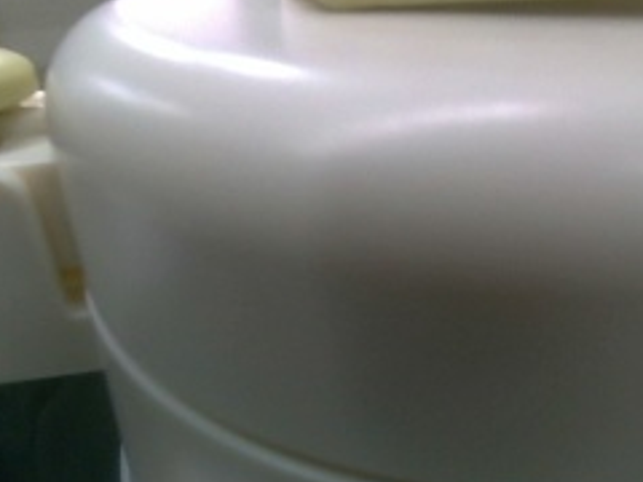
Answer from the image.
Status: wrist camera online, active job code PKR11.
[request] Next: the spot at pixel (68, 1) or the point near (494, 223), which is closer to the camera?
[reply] The point near (494, 223).
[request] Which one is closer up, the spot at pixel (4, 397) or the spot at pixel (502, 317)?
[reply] The spot at pixel (502, 317).
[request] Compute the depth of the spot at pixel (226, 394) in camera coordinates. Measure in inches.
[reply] Approx. 2.0 in.
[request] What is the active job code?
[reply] The active job code is PKR11.
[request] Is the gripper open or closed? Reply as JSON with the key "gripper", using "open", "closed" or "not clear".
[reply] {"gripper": "not clear"}
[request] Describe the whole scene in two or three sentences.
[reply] A glossy whitish-grey object with rounded sides fills most of the view, with light reflecting off its upper edge. At the left there is another pale part with a yellowish piece above it, and a dark green area shows in the lower left corner. A strip of something yellowish is just visible along the top edge, and the image is blurry overall.
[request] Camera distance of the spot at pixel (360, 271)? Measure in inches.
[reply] Approx. 1.6 in.
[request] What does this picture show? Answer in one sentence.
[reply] It is a blurry close-up of a smooth, shiny, pale plastic object with a rounded top edge and a curved seam running around it.
